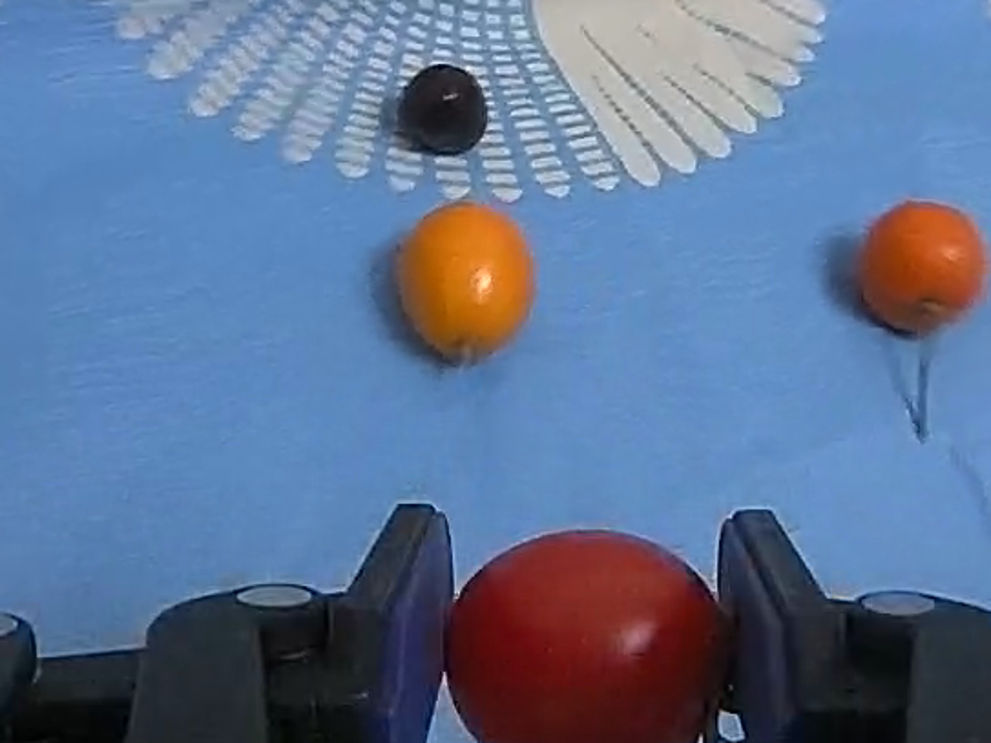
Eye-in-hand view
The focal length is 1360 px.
Side to side, the width of the orange fruit near <460, 265> is about 3.6 centimetres.
Between the small red tomato near <583, 645> and the orange fruit near <460, 265>, the one that comes first in depth is the small red tomato.
